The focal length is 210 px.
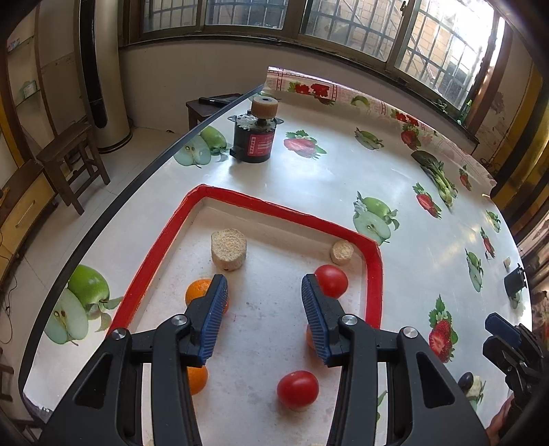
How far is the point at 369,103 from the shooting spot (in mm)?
382

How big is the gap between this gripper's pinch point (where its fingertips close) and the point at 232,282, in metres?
0.064

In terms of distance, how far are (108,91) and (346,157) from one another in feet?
5.751

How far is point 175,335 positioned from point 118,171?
167.6 centimetres

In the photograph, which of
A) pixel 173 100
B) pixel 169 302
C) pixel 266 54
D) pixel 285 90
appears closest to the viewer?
pixel 169 302

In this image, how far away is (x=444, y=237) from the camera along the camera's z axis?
0.274m

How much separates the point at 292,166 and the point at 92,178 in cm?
145.8

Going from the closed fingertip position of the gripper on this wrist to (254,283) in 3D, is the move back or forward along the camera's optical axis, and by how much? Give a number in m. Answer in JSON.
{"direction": "forward", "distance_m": 0.058}

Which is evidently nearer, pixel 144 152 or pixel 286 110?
pixel 286 110

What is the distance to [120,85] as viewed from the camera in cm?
114.1

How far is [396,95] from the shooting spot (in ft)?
2.899

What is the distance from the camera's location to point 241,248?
0.177 meters

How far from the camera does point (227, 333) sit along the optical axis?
0.158 m

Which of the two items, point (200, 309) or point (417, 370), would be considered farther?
point (200, 309)

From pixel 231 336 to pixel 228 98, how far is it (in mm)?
1238

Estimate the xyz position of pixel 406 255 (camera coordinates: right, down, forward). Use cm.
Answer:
(19.2, 4.1, 23.7)

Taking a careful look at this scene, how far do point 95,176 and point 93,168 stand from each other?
0.144 meters

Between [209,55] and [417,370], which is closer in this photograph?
[417,370]

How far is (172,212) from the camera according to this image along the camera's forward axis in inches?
8.62

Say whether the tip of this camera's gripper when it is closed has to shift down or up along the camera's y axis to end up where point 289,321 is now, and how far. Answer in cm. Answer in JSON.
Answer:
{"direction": "down", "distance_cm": 5.0}

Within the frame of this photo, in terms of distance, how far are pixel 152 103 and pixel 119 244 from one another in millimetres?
1817

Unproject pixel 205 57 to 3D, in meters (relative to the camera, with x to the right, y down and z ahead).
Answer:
(-0.392, -1.119, 1.045)

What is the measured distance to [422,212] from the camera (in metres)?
0.298

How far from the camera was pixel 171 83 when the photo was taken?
124.0 cm

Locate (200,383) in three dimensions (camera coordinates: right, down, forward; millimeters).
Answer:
(-45, 111, 114)

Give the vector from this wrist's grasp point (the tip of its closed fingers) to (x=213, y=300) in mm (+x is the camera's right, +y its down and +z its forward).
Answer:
(-24, 2, -34)

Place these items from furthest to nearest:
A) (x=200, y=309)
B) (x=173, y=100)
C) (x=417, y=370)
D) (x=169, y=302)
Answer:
(x=173, y=100), (x=169, y=302), (x=200, y=309), (x=417, y=370)
